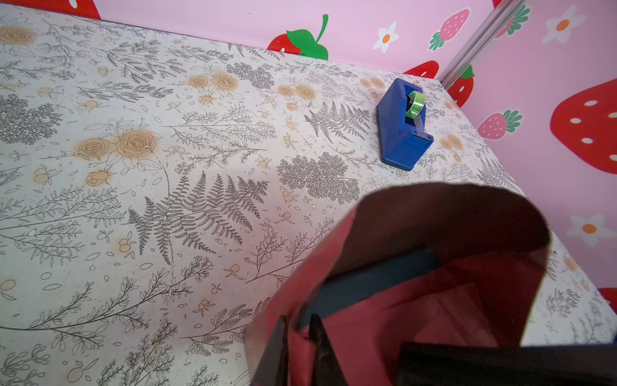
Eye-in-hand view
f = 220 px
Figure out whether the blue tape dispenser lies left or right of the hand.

The blue tape dispenser? right.

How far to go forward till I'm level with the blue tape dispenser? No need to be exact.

Approx. 0.29 metres.

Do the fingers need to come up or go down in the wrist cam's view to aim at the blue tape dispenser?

Up, as the camera sees it.

